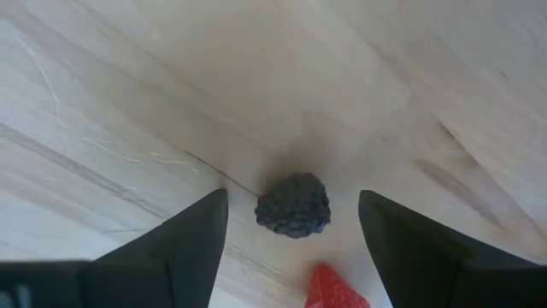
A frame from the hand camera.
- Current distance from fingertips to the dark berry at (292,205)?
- 1.0 centimeters
